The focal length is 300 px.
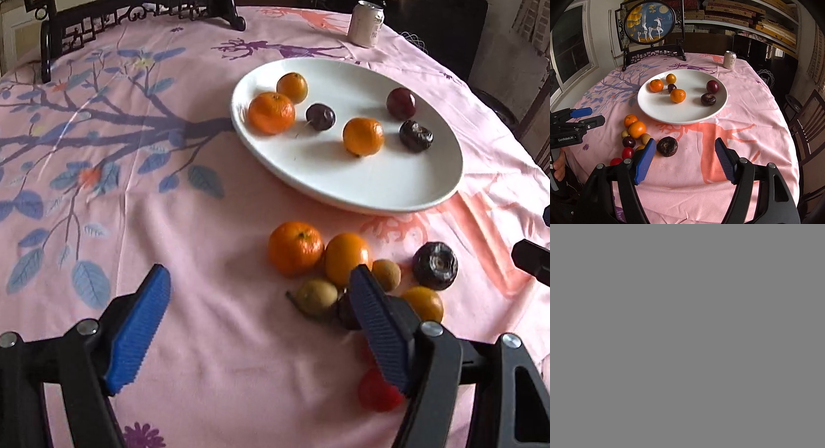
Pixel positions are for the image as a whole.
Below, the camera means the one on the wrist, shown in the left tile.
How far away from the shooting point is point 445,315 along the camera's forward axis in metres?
0.202

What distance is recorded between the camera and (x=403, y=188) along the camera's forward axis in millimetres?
267

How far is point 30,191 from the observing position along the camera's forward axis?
0.213 meters

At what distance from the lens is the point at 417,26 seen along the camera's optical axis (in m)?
1.057

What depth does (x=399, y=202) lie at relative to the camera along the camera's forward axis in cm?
25.5

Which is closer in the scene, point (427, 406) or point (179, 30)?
point (427, 406)

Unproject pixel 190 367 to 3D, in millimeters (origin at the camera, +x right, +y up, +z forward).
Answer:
(-49, -88, 162)

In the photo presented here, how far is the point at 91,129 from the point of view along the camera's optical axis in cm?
27.3

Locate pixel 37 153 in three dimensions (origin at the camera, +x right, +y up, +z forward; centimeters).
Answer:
(-25.7, 6.9, 24.3)

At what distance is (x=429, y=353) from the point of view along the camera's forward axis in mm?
67

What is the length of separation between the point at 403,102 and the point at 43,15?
57.7 centimetres

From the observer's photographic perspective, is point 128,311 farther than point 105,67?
No

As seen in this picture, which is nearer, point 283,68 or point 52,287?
point 52,287

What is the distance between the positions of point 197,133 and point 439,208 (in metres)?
0.254

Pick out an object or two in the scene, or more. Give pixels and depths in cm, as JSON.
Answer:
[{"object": "drink can", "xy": [366, 23], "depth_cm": 46.6}, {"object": "small dark plum", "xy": [320, 117], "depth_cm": 28.3}, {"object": "wrinkled dark fruit", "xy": [436, 265], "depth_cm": 20.5}, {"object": "white plate", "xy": [381, 191], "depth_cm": 26.1}, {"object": "oranges", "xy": [271, 114], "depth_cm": 26.2}]

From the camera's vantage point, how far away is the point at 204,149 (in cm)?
27.0

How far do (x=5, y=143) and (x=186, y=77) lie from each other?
0.837 feet

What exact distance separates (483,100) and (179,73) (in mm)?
1489
